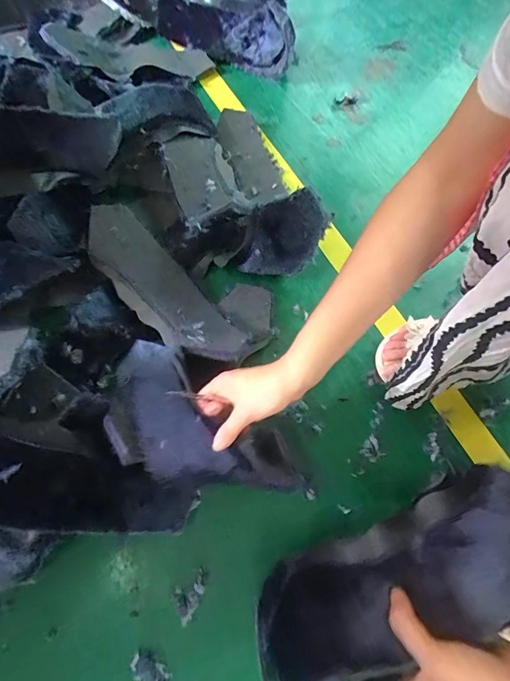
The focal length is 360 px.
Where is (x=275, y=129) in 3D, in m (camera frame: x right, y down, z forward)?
(0.039, -0.402, 0.683)

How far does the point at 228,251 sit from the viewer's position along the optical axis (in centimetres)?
55.9

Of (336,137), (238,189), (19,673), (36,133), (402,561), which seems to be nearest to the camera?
(402,561)

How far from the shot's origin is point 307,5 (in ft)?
2.823

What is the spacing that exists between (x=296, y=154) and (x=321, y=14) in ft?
1.572

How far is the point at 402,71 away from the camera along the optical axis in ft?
2.635

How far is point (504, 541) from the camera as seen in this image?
0.302 meters

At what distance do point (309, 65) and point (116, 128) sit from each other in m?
0.490

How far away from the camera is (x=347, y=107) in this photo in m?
0.728

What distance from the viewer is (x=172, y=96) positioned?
0.603m

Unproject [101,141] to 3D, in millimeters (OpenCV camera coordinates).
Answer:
(-217, -282, 507)

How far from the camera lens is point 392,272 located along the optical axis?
1.079 ft

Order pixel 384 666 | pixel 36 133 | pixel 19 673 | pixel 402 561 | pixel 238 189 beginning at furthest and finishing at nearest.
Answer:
pixel 238 189, pixel 36 133, pixel 19 673, pixel 402 561, pixel 384 666

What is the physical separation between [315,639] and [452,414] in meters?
0.341

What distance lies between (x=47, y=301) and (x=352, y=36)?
907mm

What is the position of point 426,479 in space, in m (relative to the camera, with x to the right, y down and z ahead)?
(0.224, 0.182, 0.468)

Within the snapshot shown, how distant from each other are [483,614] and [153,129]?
2.308 ft

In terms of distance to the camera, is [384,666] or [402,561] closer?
[384,666]

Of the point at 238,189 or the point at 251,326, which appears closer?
the point at 251,326

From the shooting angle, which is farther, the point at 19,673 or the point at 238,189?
the point at 238,189

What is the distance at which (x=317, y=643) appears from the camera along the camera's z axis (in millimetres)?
284

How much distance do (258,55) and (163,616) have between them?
0.968m

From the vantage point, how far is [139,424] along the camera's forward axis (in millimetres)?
413
